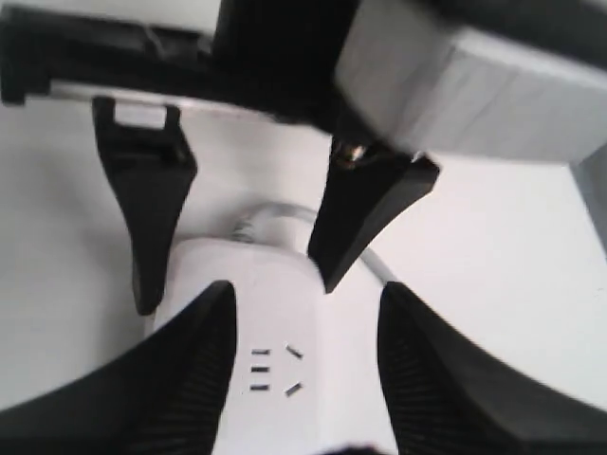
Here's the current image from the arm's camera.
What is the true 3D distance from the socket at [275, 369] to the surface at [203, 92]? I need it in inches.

4

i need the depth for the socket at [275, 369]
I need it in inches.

7

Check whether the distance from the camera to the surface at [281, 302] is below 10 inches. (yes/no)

Yes

